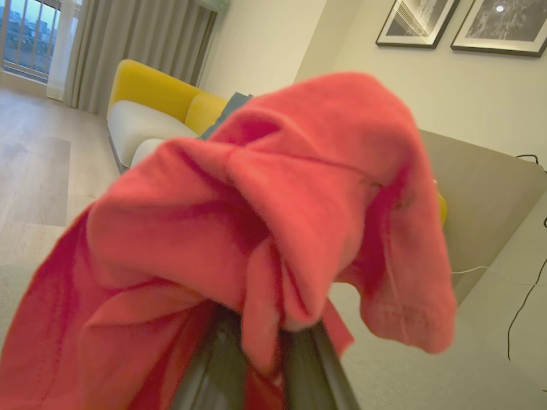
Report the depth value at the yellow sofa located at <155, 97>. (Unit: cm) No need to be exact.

256 cm

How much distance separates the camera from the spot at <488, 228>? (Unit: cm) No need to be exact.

106 cm

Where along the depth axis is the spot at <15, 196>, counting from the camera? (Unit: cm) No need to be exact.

108 cm

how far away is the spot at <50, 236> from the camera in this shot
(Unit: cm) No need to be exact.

96 cm

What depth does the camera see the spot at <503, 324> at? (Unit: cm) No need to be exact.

112 cm

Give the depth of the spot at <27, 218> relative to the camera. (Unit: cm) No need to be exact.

99 cm

